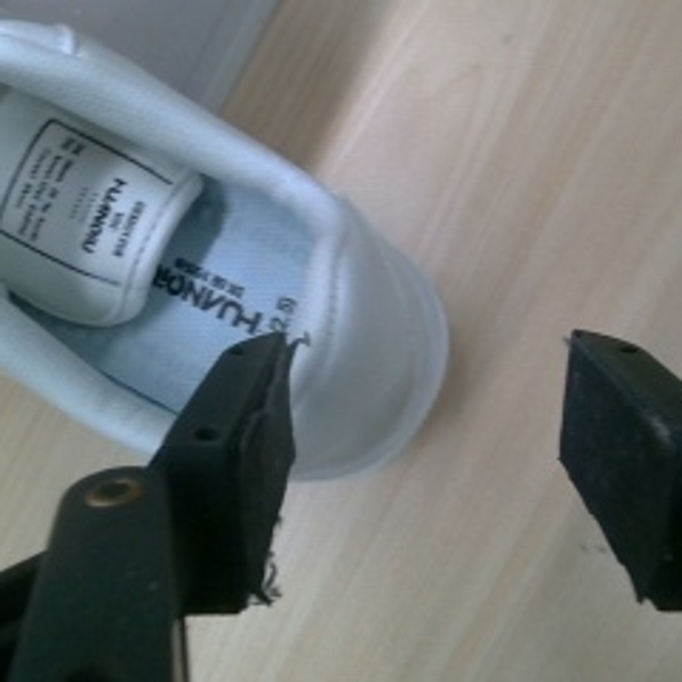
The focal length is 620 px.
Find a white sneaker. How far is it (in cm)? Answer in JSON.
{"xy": [95, 234], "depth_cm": 16.6}
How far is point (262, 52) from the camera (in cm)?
23.7
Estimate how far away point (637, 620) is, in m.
0.207
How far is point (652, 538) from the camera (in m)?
0.075
